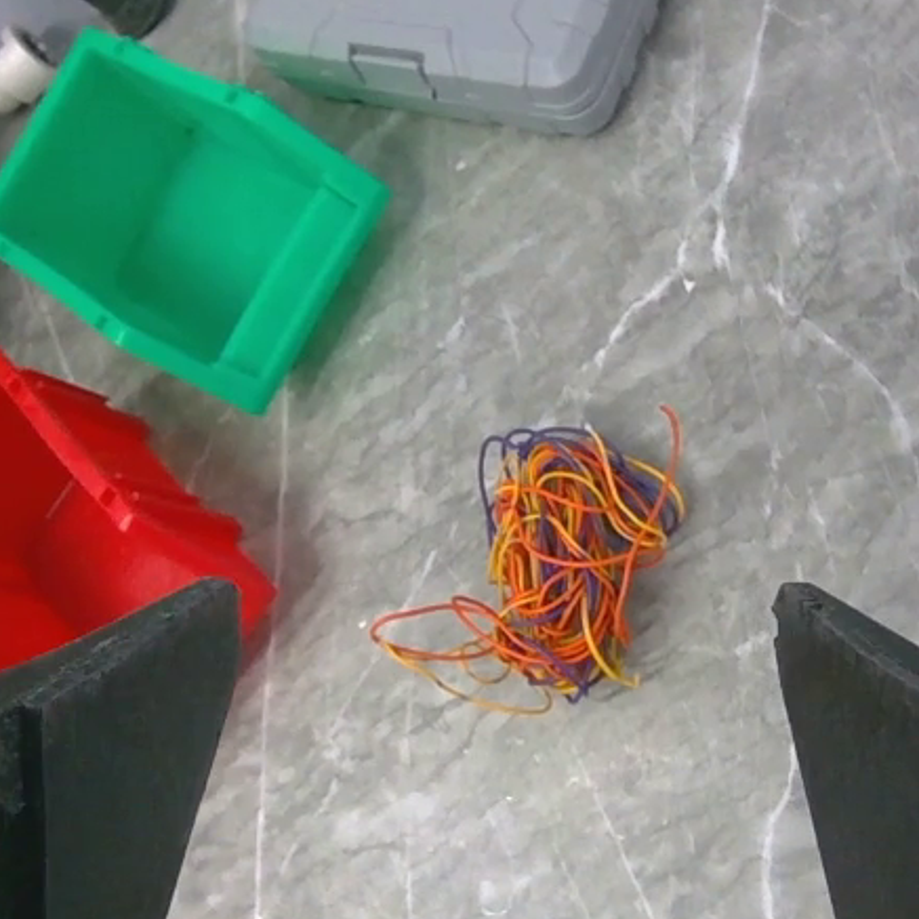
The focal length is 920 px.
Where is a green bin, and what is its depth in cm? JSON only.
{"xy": [175, 209], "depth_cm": 50.0}
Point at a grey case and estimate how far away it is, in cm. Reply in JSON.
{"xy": [497, 51], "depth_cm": 38.0}
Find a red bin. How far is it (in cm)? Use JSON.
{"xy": [38, 531], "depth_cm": 48.7}
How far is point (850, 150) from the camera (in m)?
0.358
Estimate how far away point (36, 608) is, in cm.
46.2
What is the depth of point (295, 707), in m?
0.403
